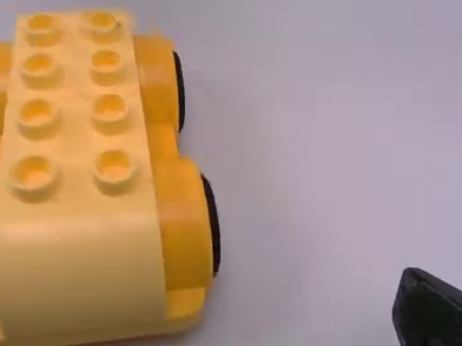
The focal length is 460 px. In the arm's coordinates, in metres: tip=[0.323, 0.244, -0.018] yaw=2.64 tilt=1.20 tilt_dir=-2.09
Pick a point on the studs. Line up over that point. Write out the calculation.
Studs: pixel (113, 168)
Going straight down, the gripper lands at: (171, 298)
Offset right in the picture: about -0.013 m
Offset up in the picture: about 0.020 m
Picture right, in the arm's axes = (cos(yaw), sin(yaw)) = (cos(2.64), sin(2.64)) = (-0.877, 0.481)
Picture up, in the arm's axes = (-sin(yaw), cos(yaw)) = (-0.481, -0.877)
Move = offset right * picture right + offset up * picture up = -0.013 * (-0.877, 0.481) + 0.020 * (-0.481, -0.877) = (0.002, -0.024) m
Target = tip + move = (0.323, 0.244) + (0.002, -0.024) = (0.325, 0.220) m
Distance to move = sqrt(0.002^2 + (-0.024)^2) = 0.024 m
Lined up already (within 0.02 m)? 0.024 >= 0.02, so no
